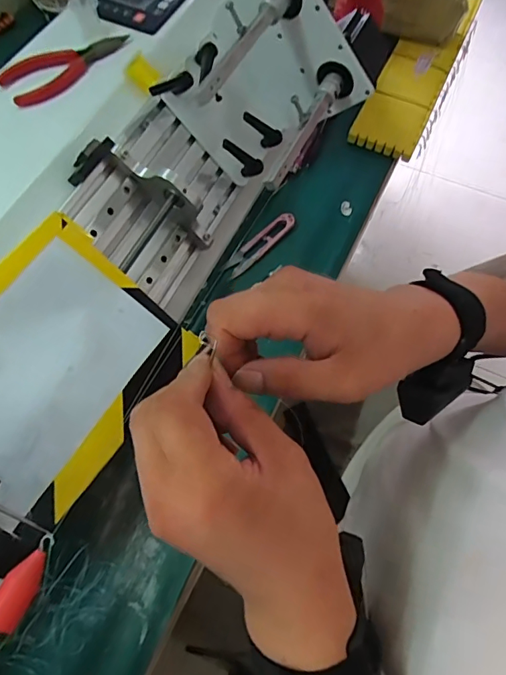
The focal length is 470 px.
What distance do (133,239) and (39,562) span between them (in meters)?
0.277

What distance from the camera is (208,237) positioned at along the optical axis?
1.460 feet

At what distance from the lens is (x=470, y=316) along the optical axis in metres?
0.323

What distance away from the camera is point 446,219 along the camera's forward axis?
158.0 cm

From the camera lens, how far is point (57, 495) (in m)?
0.333

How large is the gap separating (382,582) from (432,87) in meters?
0.594

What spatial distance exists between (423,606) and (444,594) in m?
0.022

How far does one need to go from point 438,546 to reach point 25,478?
0.275 m

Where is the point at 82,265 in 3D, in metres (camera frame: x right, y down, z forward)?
(-0.126, -0.054, 0.350)

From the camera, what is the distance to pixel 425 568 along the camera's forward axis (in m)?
0.295

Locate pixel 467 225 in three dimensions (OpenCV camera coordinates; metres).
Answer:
(0.744, -0.388, 1.608)

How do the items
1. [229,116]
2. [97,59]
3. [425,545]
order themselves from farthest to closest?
[229,116] > [97,59] > [425,545]

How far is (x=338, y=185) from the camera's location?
543mm

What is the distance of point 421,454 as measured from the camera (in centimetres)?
37.0

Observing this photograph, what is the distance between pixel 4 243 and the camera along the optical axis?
14.93 inches

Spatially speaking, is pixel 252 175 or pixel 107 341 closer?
pixel 107 341

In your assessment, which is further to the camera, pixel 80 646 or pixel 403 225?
pixel 403 225

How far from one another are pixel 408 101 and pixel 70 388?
545 mm

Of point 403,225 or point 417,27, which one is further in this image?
point 403,225

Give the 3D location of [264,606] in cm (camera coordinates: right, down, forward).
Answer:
(0.6, 14.4, 25.0)

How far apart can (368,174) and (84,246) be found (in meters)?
0.363

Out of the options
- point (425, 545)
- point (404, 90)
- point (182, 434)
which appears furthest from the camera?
point (404, 90)

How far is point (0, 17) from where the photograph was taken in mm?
676
